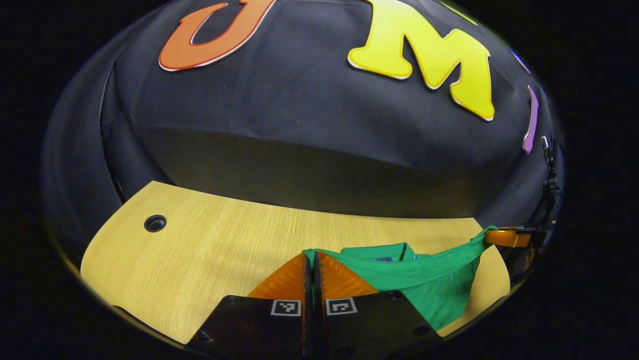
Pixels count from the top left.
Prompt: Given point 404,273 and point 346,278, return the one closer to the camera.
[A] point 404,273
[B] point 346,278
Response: B

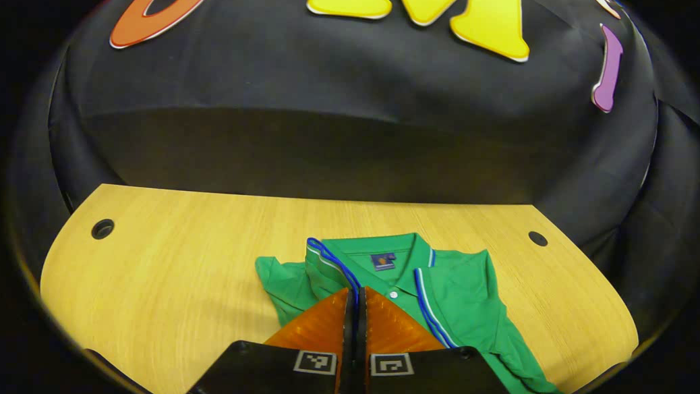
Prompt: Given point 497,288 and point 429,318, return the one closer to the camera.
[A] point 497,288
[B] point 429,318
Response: B

